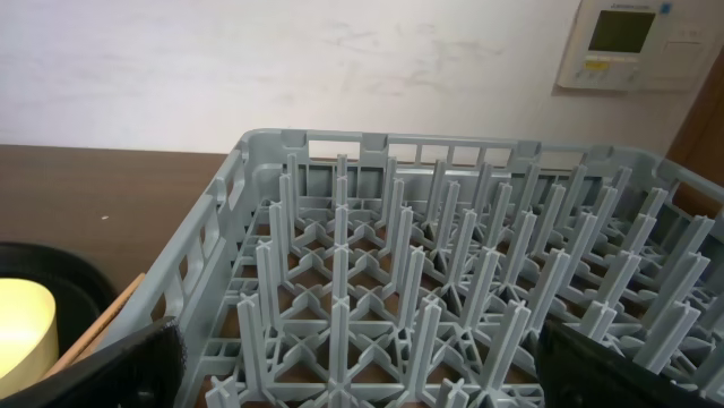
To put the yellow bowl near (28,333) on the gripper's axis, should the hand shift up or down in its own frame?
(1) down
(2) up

(1)

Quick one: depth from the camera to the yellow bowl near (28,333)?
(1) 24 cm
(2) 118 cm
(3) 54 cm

(1)

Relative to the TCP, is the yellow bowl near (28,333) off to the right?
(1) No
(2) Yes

(1)

